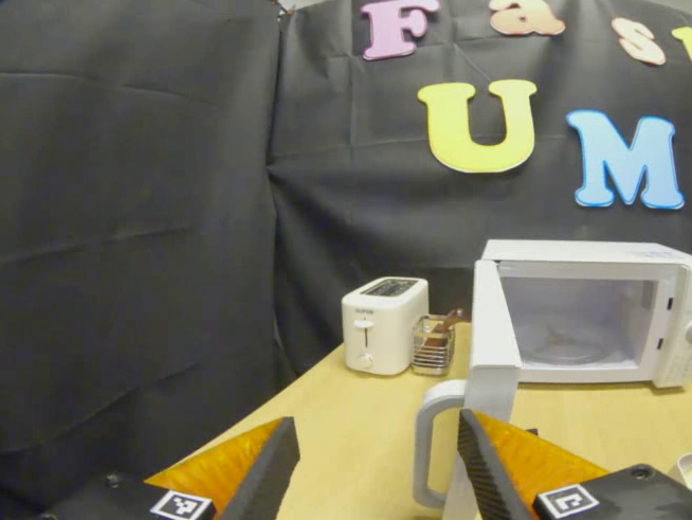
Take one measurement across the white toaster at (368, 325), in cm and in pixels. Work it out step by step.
Actual span ≈ 14.3 cm
Edge pixels: (343, 325), (414, 325)
Span in the image = 414 - 343 = 71 px
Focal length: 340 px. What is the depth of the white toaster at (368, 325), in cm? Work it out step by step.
Distance from the camera = focal length × actual span / span in the image = 340 × 14.3 / 71 = 68.5 cm
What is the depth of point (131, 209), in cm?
63.7
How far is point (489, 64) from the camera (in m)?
0.836
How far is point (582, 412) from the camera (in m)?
0.448
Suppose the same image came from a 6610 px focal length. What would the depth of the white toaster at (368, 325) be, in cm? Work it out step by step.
Distance from the camera = focal length × actual span / span in the image = 6610 × 14.3 / 71 = 1331.3 cm
